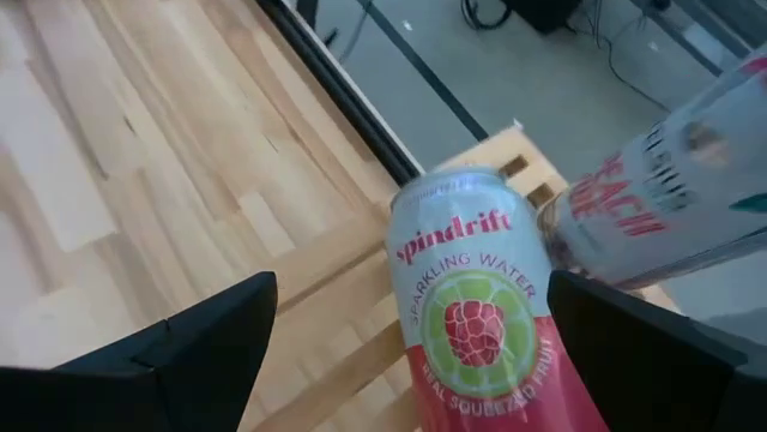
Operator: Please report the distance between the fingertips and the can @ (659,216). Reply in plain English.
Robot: The can @ (659,216) sits 9.9 centimeters from the gripper's fingertips.
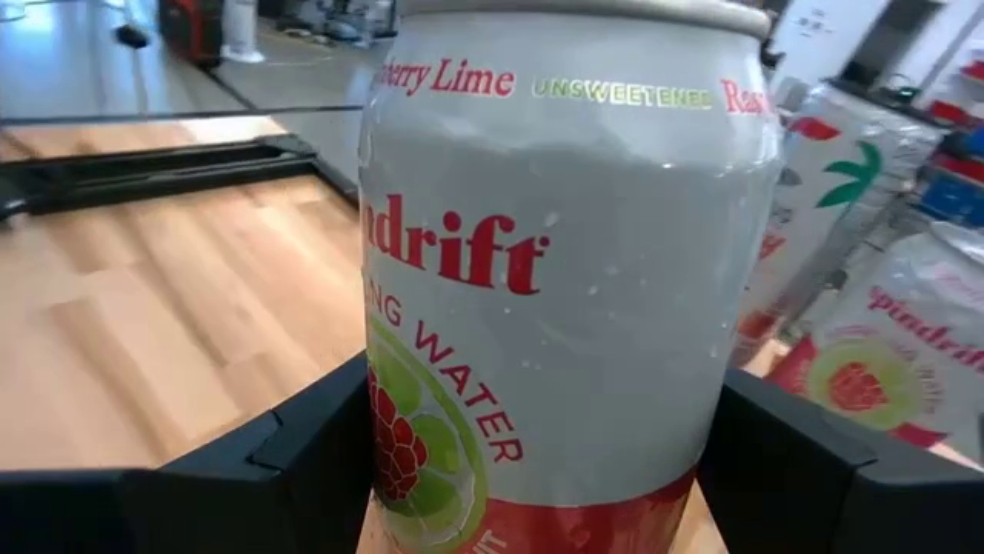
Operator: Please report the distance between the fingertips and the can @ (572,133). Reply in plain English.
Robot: The can @ (572,133) sits 6.4 centimeters from the gripper's fingertips.
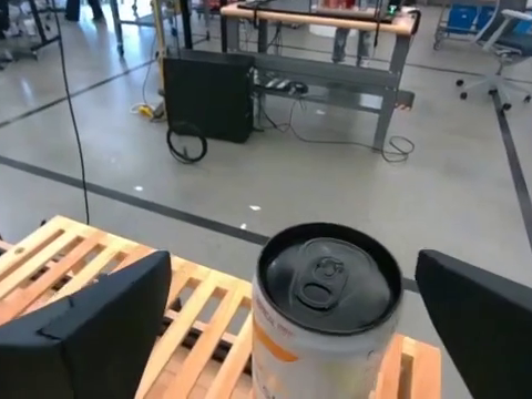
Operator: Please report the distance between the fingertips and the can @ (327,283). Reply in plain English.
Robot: The can @ (327,283) sits 3.1 centimeters from the gripper's fingertips.
